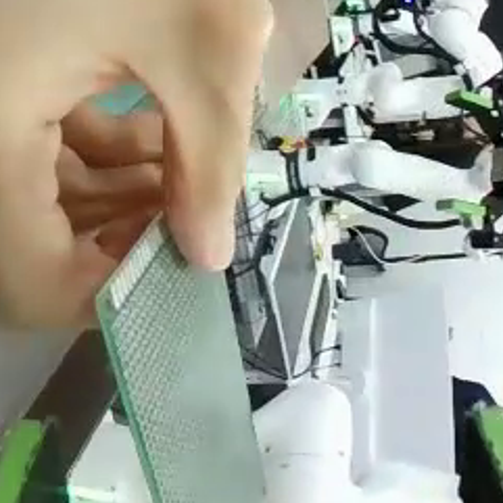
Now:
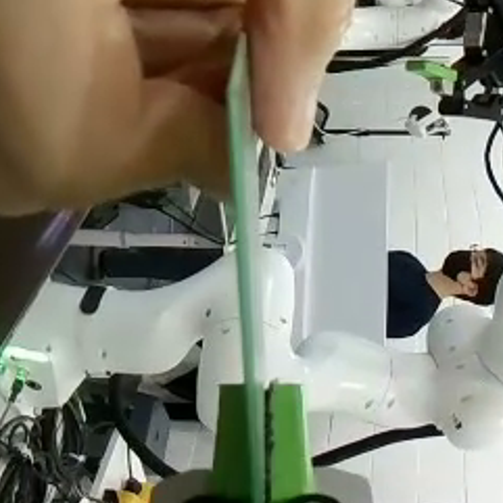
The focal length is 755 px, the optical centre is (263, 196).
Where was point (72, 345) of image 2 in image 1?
[135, 485]
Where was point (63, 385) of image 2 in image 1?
out of view
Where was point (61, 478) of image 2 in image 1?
out of view
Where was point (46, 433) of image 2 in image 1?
out of view
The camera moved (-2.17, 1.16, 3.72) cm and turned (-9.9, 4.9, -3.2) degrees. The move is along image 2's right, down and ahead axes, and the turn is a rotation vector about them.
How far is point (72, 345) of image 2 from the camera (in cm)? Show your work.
Same point in image 1: (135, 485)
Lens distortion: too large to triangulate
Estimated depth: about 93.4 cm
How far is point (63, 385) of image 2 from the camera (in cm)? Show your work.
Same point in image 1: out of view, so can't triangulate
Estimated depth: about 97.7 cm
